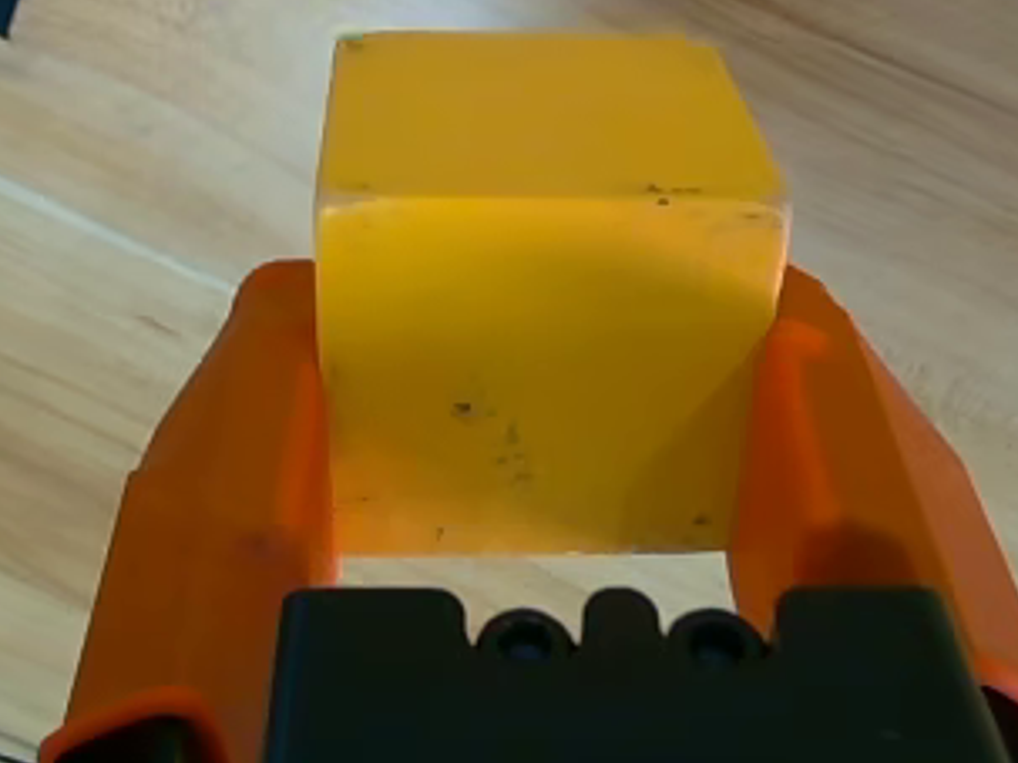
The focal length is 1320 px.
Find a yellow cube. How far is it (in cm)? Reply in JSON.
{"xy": [549, 210], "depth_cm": 11.9}
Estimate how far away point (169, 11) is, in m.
0.248
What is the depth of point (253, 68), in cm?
24.9
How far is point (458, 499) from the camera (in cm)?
13.5
